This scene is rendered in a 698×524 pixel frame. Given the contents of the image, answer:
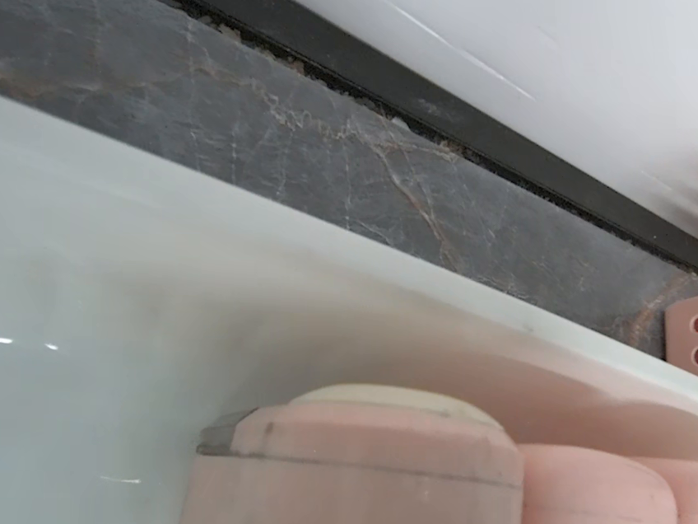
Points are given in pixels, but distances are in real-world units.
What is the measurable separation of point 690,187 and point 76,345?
11.64 inches

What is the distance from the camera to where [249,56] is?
203 millimetres

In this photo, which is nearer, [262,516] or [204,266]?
[262,516]

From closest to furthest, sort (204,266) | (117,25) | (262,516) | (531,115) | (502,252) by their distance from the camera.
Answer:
(262,516) → (204,266) → (117,25) → (502,252) → (531,115)

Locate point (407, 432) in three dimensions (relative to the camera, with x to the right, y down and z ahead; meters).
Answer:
(0.010, 0.028, 0.094)

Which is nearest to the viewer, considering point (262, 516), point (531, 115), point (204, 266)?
point (262, 516)

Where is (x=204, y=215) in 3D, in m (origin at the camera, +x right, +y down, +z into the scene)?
(-0.025, -0.007, 0.110)

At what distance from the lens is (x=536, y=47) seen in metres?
0.232

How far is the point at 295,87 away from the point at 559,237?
0.129 m

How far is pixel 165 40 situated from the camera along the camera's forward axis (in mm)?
192

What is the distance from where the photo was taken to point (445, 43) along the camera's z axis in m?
0.240

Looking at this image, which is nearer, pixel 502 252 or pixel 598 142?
pixel 502 252

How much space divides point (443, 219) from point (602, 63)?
9.9 centimetres

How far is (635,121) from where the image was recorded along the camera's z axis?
0.253 metres

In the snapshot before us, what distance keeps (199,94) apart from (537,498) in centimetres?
15.1

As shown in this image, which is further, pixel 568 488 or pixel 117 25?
pixel 117 25

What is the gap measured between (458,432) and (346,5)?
188 millimetres

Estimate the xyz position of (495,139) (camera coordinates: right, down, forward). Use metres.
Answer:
(0.072, -0.056, 0.265)

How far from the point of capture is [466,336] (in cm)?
13.5

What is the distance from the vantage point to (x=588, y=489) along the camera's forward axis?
0.382ft

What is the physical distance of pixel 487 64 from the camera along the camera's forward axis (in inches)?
9.65

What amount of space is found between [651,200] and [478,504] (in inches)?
10.59

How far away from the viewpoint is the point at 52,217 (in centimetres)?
11.4
